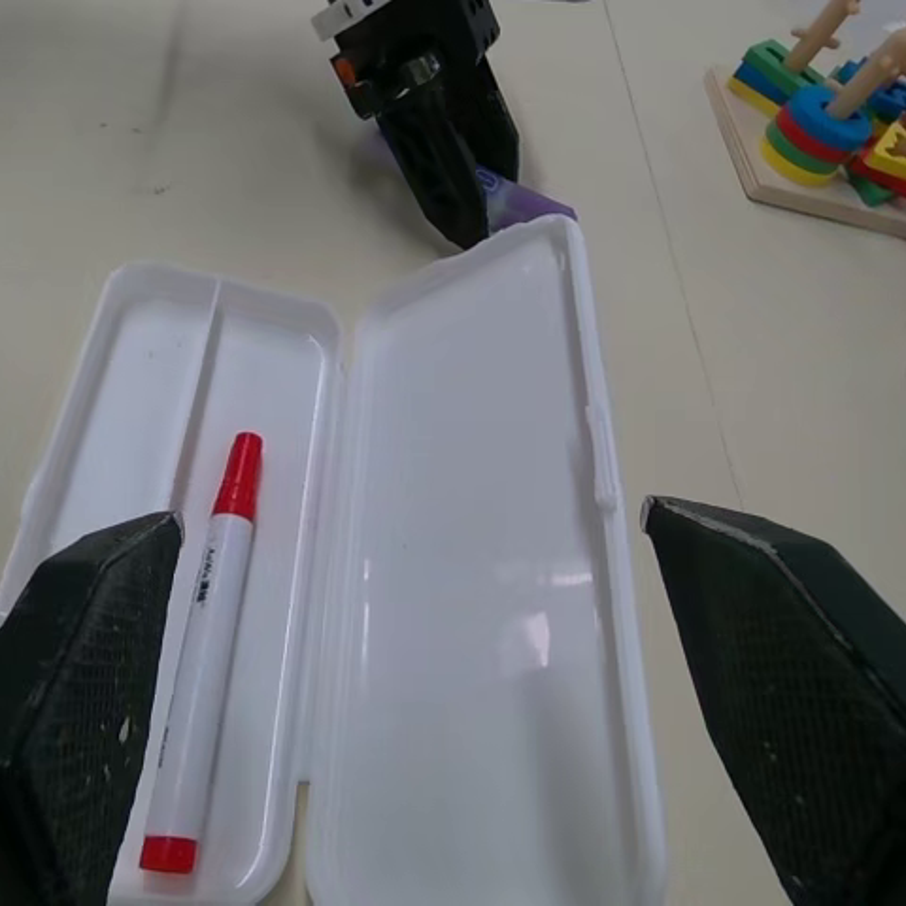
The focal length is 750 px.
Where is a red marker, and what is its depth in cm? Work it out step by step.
Position in the image: (206, 682)
Endpoints: (183, 648), (231, 658)
Apparent size = sqrt((231 - 183)^2 + (658 - 648)^2) = 49 px
Physical size: about 1.4 cm
Distance = focal length * physical size / apparent size = 750 * 1.4 / 49 = 21.4 cm
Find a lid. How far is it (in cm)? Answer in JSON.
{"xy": [487, 621], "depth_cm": 18.8}
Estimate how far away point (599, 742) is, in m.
0.155
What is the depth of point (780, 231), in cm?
43.9
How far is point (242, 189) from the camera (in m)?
0.324
